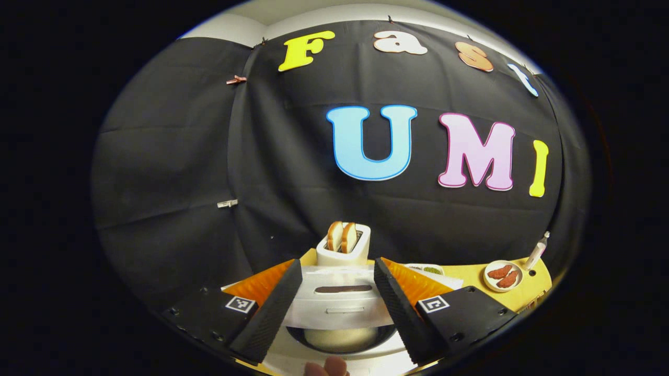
How far is the spot at (321, 187) located from the spot at (205, 164) (cm)? Roughly is fine. Format: JSON Answer: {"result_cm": 55}
How far off is the spot at (450, 263) from whoever took this picture (cm)? Roughly is fine. Format: JSON Answer: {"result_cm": 54}
Let me know the depth of the spot at (414, 111). Measure in cm. Roughly is fine. Format: JSON Answer: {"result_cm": 47}
Work out how far the spot at (205, 164) is from the camera's viewpoint. Measure in cm. Roughly is fine. Format: JSON Answer: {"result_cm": 58}
Distance to the spot at (229, 175) exceeds distance to the spot at (372, 225) by how much (cm)? Roughly is fine. Format: JSON Answer: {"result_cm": 9}
Looking at this photo, what's the depth of the spot at (321, 187) (cm)? Roughly is fine. Format: JSON Answer: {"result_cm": 64}
What is the distance between the camera and the spot at (371, 118) (cm)? Roughly is fine. Format: JSON Answer: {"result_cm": 53}
